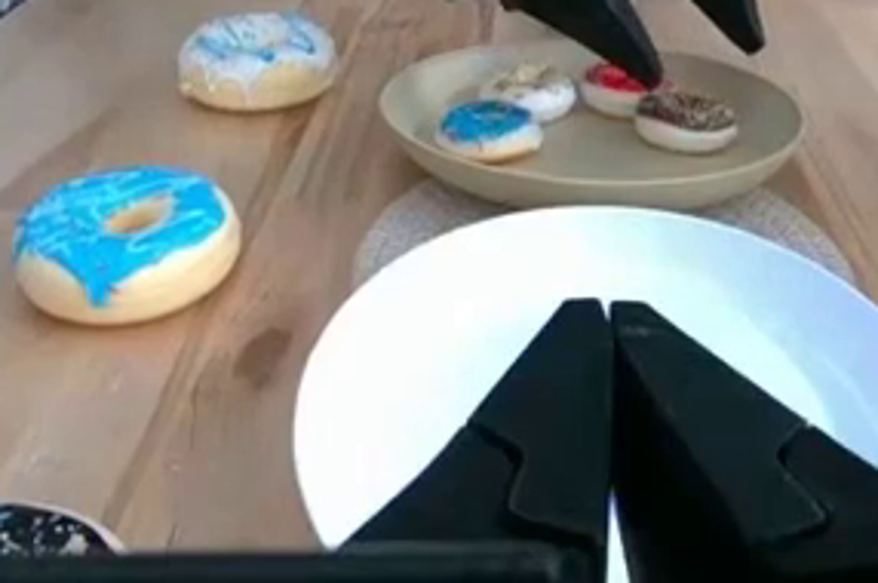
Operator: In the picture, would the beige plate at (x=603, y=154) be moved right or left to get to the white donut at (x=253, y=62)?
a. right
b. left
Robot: b
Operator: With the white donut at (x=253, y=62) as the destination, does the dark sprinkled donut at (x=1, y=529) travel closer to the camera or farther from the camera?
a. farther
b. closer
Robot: a
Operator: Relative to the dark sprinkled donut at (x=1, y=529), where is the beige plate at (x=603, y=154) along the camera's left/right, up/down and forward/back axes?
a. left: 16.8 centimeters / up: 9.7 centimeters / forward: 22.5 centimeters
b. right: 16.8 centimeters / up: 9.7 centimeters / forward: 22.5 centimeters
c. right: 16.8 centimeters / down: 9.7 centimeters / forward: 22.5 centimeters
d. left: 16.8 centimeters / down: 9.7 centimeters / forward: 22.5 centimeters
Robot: b
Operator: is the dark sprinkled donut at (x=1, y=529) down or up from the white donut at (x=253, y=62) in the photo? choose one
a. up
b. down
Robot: b
